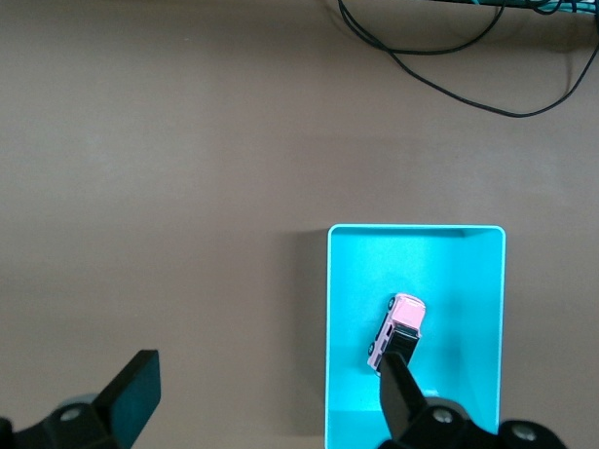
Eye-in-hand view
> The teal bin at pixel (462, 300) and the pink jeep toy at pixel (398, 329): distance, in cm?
around 13.0 cm
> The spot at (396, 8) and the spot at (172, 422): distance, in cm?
around 75.2 cm
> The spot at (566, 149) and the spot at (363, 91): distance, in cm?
around 34.1 cm
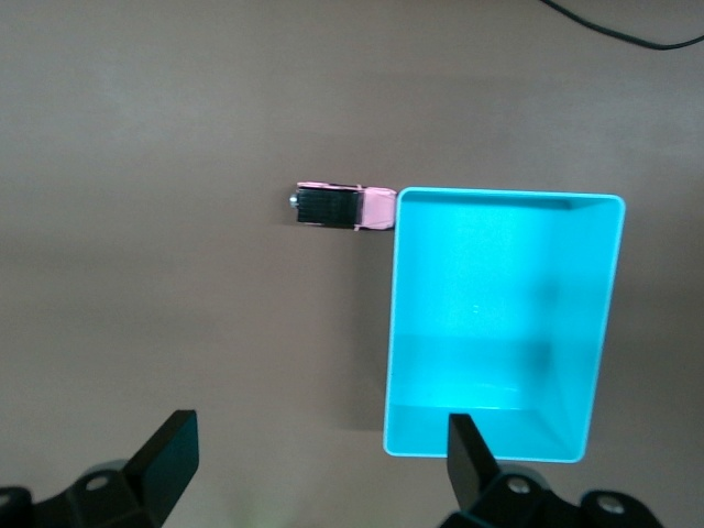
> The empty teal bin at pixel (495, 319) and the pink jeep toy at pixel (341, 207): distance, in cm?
around 26.1 cm
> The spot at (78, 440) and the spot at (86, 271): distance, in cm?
around 27.0 cm
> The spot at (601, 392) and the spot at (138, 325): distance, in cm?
around 66.0 cm
